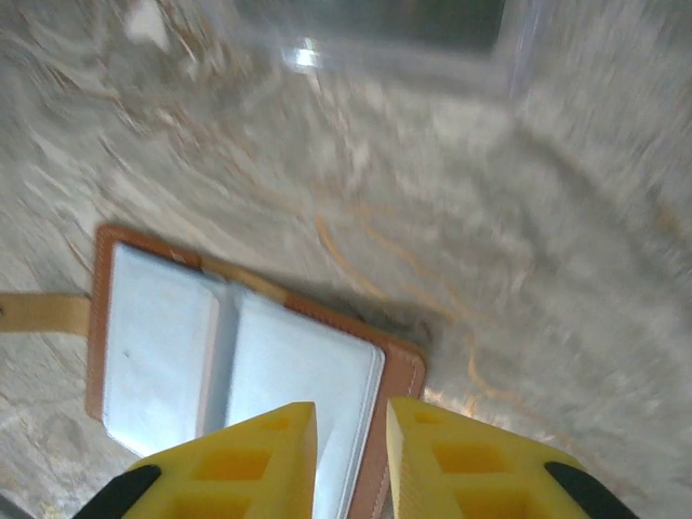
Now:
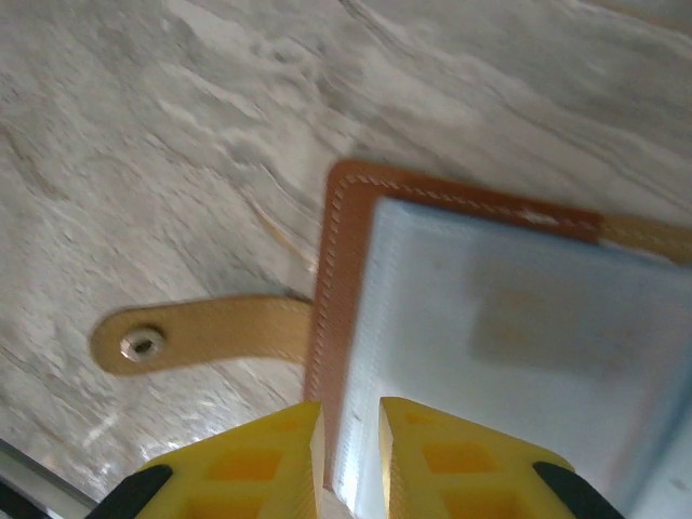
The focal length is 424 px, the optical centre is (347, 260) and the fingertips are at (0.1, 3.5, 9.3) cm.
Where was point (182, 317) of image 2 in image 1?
[14, 300]
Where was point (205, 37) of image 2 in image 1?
[49, 154]
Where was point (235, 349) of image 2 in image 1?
[49, 325]
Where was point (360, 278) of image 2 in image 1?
[110, 285]
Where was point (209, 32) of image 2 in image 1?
[50, 153]
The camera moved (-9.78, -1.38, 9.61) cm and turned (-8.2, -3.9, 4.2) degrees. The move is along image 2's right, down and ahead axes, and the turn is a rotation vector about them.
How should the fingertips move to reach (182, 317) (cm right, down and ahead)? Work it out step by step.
Same point in image 1: (14, 300)
Lens distortion: small
With the camera's turn undone = (14, 300) rotated by (8.2, 3.9, -4.2) degrees = (62, 261)
Shift in x = 62 - 182 = -120 px
Pixels from centre = 62 - 347 = -285 px
Depth = (focal length · move right - pixels from centre · move ahead) / shift = (424 · (-9.78) - (-285) · 9.61) / (-120) = (-4146.72 - (-2738.85)) / (-120) = -1407.87 / (-120) = 11.7 cm
Right of the camera = (x - centre x) · depth / focal length = (182 - 347) · 11.7 / 424 = -4.6 cm
Down from the camera = (y - centre y) · depth / focal length = (317 - 260) · 11.7 / 424 = 1.6 cm
Offset = (right, down, depth) - fingertips = (-4.6, 1.6, 11.7) - (0.1, 3.5, 9.3) = (-4.7, -1.9, 2.4) cm
Would the fingertips close on that exact spot? no
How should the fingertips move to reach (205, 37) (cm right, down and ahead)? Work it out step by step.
Same point in image 1: (49, 154)
Lens distortion: small
With the camera's turn undone = (49, 154) rotated by (8.2, 3.9, -4.2) degrees = (70, 115)
Shift in x = 70 - 205 = -135 px
Pixels from centre = 70 - 347 = -277 px
Depth = (focal length · move right - pixels from centre · move ahead) / shift = (424 · (-9.78) - (-277) · 9.61) / (-135) = (-4146.72 - (-2661.97)) / (-135) = -1484.75 / (-135) = 11.0 cm
Right of the camera = (x - centre x) · depth / focal length = (205 - 347) · 11.0 / 424 = -3.7 cm
Down from the camera = (y - centre y) · depth / focal length = (37 - 260) · 11.0 / 424 = -5.8 cm
Offset = (right, down, depth) - fingertips = (-3.7, -5.8, 11.0) - (0.1, 3.5, 9.3) = (-3.8, -9.3, 1.7) cm
Would the fingertips close on that exact spot? no
